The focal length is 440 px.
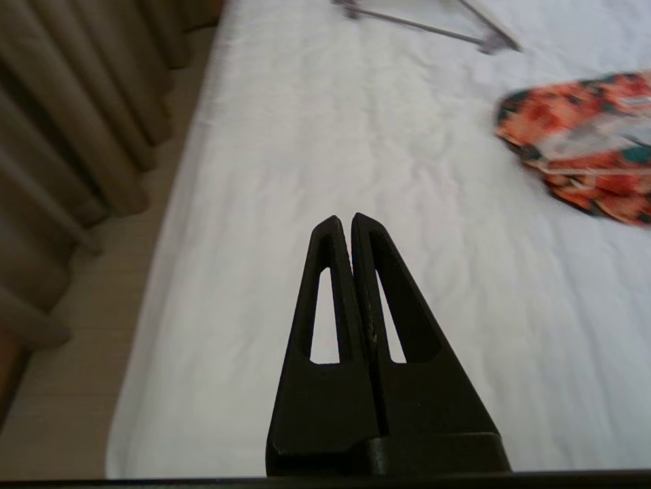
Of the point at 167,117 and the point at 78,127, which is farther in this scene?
the point at 167,117

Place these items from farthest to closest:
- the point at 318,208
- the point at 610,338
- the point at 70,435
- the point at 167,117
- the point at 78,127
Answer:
the point at 167,117, the point at 78,127, the point at 70,435, the point at 318,208, the point at 610,338

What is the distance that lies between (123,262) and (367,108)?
3.409 feet

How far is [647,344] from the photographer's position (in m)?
0.541

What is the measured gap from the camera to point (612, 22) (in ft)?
2.972

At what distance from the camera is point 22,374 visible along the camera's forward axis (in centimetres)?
123.9

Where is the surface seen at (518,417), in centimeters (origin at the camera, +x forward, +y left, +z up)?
(51.0, -22.2, -19.9)

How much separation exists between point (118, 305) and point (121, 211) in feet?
1.326

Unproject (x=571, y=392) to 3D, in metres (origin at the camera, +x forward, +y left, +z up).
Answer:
(0.519, -0.286, -0.172)

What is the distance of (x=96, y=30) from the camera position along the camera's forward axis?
139.6 centimetres

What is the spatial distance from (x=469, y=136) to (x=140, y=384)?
25.61 inches

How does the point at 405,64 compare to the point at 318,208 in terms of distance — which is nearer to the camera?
the point at 318,208

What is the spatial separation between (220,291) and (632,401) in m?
0.528

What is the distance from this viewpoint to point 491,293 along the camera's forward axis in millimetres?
601

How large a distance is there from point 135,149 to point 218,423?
1.381m

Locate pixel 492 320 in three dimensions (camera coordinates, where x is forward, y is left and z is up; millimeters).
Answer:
(579, -217, -99)

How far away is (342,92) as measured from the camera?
886 millimetres

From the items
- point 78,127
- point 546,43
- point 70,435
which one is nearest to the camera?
point 546,43

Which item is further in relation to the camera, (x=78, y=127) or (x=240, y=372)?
(x=78, y=127)

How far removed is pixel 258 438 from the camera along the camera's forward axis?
19.81 inches

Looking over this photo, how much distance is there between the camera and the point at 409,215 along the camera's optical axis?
0.690 m

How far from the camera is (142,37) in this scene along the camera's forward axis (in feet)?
5.476

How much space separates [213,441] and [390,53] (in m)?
0.814
